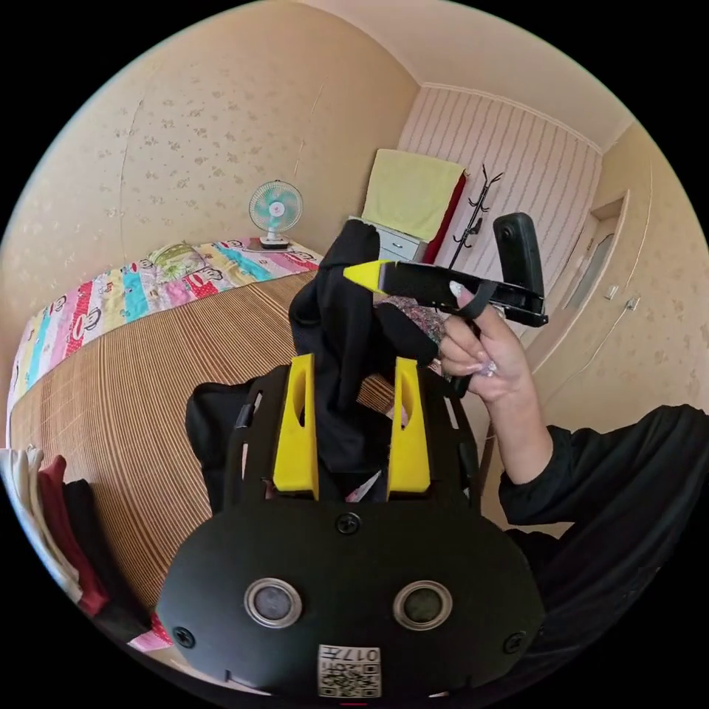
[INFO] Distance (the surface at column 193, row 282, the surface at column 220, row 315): 0.34m
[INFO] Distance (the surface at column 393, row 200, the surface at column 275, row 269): 1.55m
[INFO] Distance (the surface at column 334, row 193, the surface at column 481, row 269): 1.67m
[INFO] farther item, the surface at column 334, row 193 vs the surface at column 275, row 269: The surface at column 334, row 193
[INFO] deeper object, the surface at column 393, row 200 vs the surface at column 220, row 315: The surface at column 393, row 200
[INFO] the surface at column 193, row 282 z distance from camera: 0.70m
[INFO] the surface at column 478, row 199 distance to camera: 1.40m
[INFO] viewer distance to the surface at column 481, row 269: 1.84m
